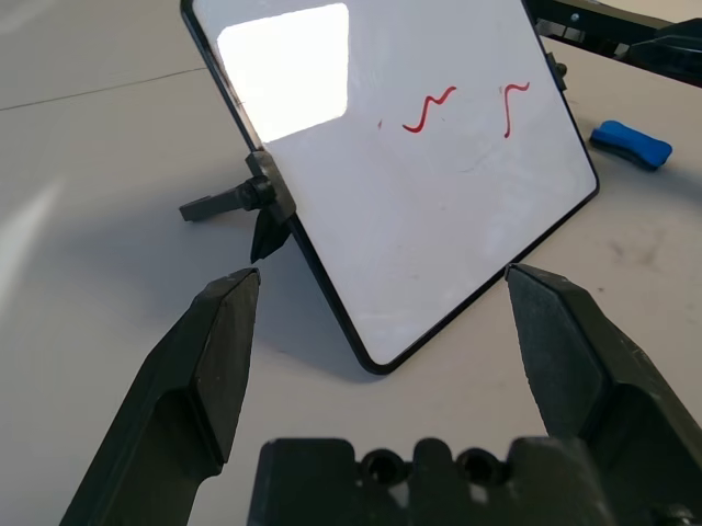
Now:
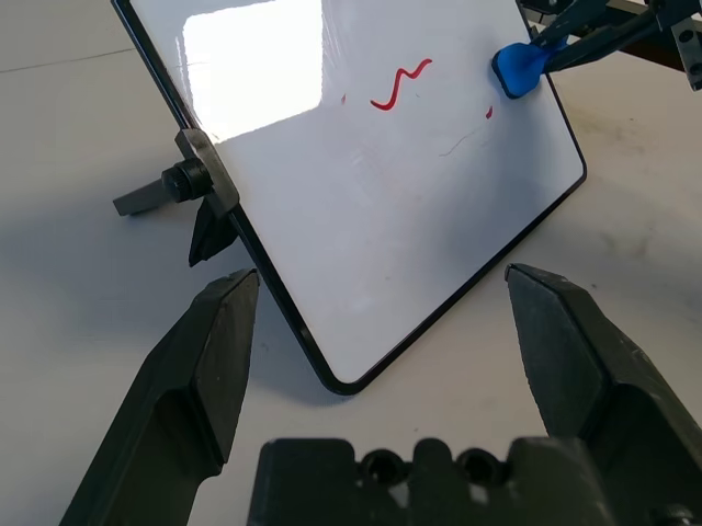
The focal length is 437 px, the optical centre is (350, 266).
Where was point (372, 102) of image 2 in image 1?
[404, 126]
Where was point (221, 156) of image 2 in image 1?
[281, 172]
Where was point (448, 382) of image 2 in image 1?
[466, 369]
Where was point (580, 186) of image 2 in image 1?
[593, 199]
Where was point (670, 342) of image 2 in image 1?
[670, 341]
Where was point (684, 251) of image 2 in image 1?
[690, 260]
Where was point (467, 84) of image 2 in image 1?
[488, 108]
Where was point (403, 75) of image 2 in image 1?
[430, 101]
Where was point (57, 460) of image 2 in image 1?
hidden
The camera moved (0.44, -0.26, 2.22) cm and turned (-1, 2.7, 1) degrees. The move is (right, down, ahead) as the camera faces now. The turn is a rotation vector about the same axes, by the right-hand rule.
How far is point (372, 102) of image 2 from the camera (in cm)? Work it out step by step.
In image 1: (404, 126)
Lens distortion: small
Without the rotation = (404, 126) rotated by (1, -2.7, -1) degrees = (381, 117)
Disparity in y = 117 - 102 = 15 px
Pixels from centre = 117 - 266 = -149 px
Depth = (focal length * move down - pixels from centre * move ahead) / disparity = (437 * (-0.26) - (-149) * 2.22) / 15 = (-113.62 - (-330.78)) / 15 = 217.16 / 15 = 14.5 cm
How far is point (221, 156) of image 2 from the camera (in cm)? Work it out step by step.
In image 1: (281, 172)
Lens distortion: small
Without the rotation = (281, 172) rotated by (1, -2.7, -1) degrees = (258, 165)
Disparity in x = 258 - 221 = 37 px
Pixels from centre = 258 - 350 = -92 px
Depth = (focal length * move right - pixels from centre * move ahead) / disparity = (437 * 0.44 - (-92) * 2.22) / 37 = (192.28 - (-204.24)) / 37 = 396.52 / 37 = 10.7 cm
